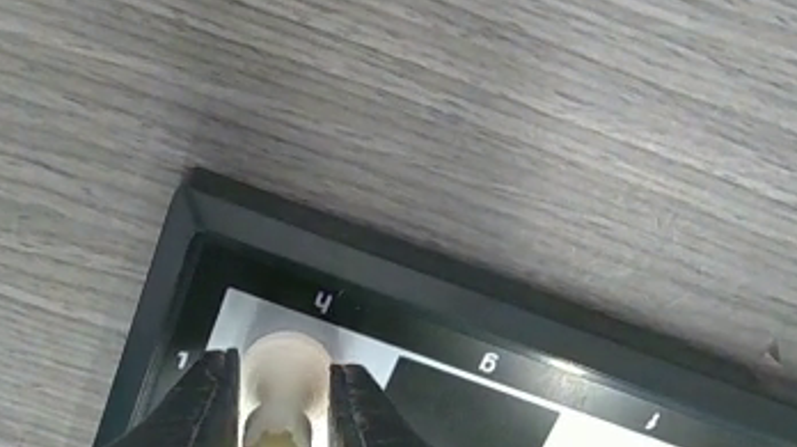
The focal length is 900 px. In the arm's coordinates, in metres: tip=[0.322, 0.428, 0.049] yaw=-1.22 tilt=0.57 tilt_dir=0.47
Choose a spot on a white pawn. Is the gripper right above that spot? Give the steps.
White pawn: pixel (285, 365)
Spot straight below the gripper: (279, 380)
Gap right in the image ~ 0.000 m
Gap up in the image ~ 0.001 m
Image right, in the arm's axes = (cos(yaw), sin(yaw)) = (cos(-1.22), sin(-1.22)) = (0.344, -0.939)
Image up, in the arm's axes = (-sin(yaw), cos(yaw)) = (0.939, 0.344)
Move = gap right * image right + gap up * image up = 0.000 * (0.344, -0.939) + 0.001 * (0.939, 0.344) = (0.001, 0.000) m
Target = tip + move = (0.322, 0.428) + (0.001, 0.000) = (0.323, 0.428) m
Length of the move = sqrt(0.001**2 + 0.000**2) = 0.001 m
Lined up (within 0.02 m)? 0.001 < 0.02, so yes
